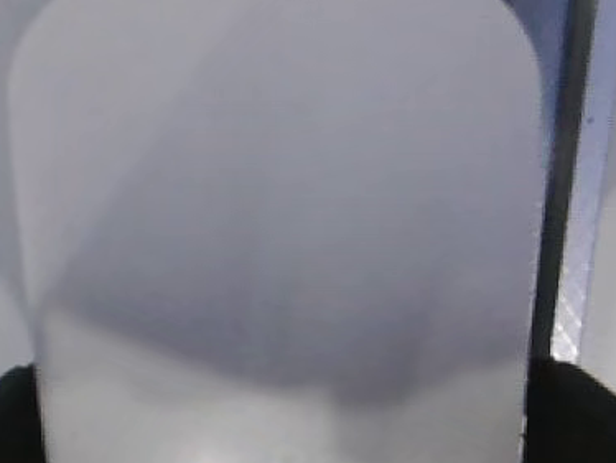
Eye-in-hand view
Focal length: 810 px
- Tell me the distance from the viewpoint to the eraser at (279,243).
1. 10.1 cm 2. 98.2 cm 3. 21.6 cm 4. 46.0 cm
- 1
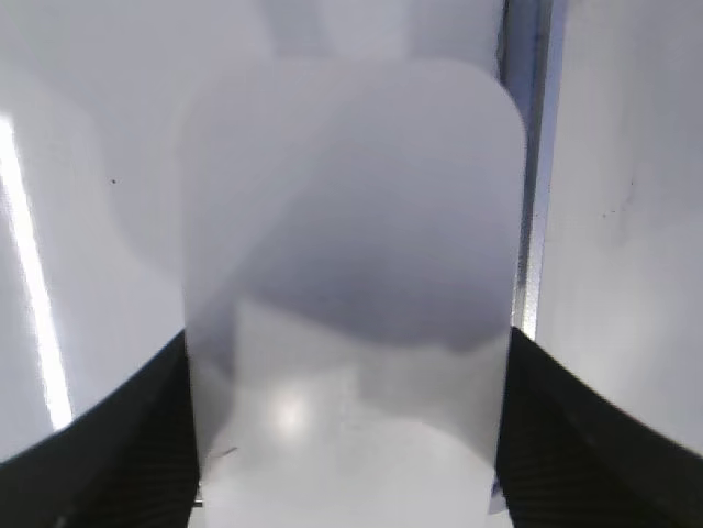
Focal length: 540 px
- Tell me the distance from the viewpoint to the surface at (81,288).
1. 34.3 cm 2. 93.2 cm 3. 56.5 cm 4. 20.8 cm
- 4
